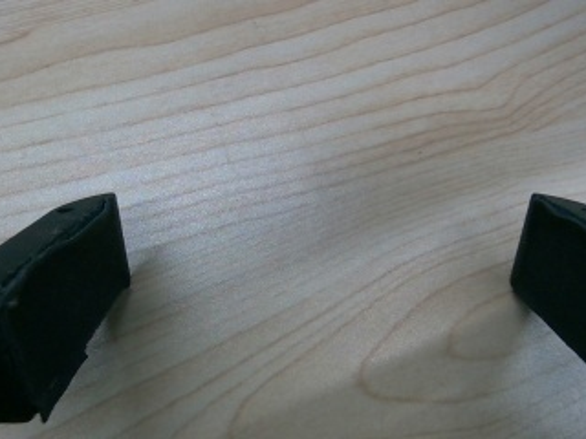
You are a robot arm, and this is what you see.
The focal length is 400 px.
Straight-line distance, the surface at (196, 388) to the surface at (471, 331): 88 millimeters.
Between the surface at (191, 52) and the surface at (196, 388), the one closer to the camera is the surface at (196, 388).
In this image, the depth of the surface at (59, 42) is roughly 145 millimeters.
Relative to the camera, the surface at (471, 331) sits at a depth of 128 millimeters.
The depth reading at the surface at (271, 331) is 124 millimeters.
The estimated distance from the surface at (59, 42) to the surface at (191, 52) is 48 millimeters.
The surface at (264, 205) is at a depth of 134 millimeters.
